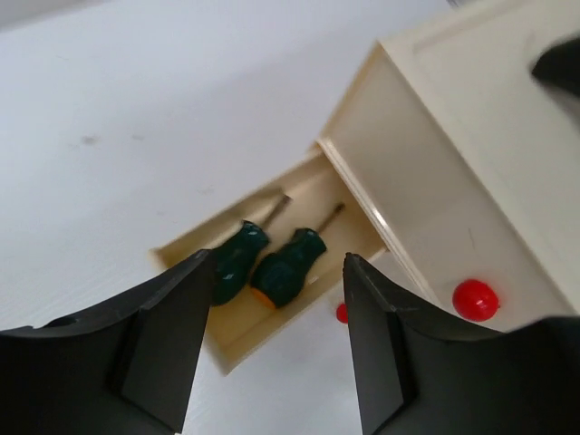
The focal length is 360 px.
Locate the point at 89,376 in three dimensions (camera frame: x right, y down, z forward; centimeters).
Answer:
(-3.4, 2.6, 6.0)

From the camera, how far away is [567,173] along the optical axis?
0.15 metres

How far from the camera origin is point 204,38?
1.323 ft

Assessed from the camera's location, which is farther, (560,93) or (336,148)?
(336,148)

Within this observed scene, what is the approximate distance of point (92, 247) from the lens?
314 mm

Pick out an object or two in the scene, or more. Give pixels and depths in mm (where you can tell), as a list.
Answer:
- drawer [237,340]
- red knob [475,299]: 161 mm

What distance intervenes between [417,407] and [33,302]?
1.078 ft

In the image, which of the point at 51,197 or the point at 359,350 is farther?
the point at 51,197

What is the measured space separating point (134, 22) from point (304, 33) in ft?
0.64

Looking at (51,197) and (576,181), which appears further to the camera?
(51,197)

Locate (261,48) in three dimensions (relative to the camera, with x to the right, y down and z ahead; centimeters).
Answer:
(-3.4, -20.4, 41.9)

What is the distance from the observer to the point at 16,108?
332 millimetres

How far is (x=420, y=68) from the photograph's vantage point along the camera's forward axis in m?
0.14

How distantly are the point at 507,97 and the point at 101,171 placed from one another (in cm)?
32.7

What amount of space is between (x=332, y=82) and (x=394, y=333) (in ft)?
1.33

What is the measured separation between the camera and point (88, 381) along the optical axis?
0.06 metres

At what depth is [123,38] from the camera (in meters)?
0.38

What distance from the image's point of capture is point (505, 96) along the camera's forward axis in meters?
0.15
